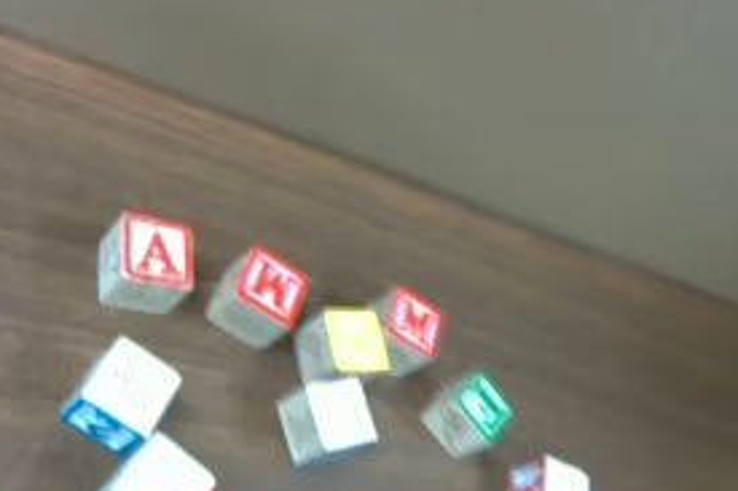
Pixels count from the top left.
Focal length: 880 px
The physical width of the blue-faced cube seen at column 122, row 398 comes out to 32 mm.
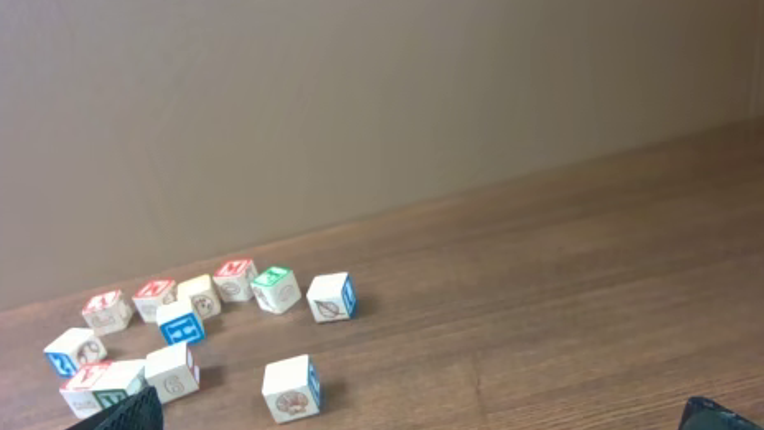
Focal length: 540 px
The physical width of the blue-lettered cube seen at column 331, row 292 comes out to 38 mm.
